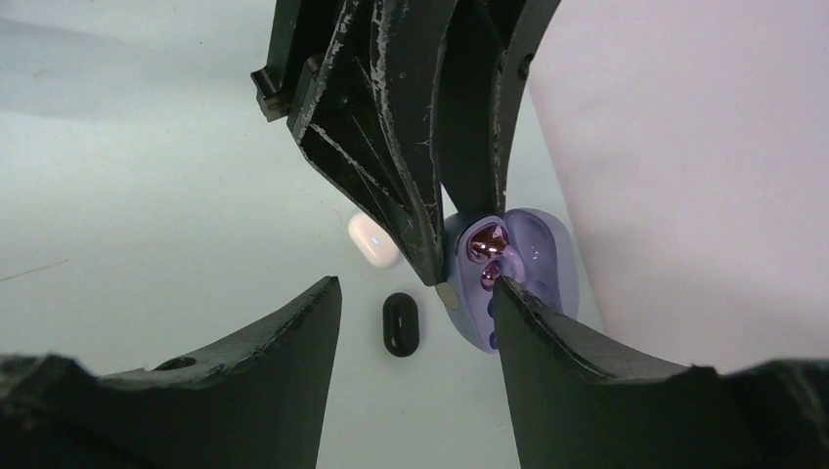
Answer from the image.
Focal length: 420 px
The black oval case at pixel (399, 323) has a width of 38 mm.
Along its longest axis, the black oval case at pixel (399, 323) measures 66 mm.
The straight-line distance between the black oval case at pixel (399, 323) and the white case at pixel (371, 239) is 94 mm.
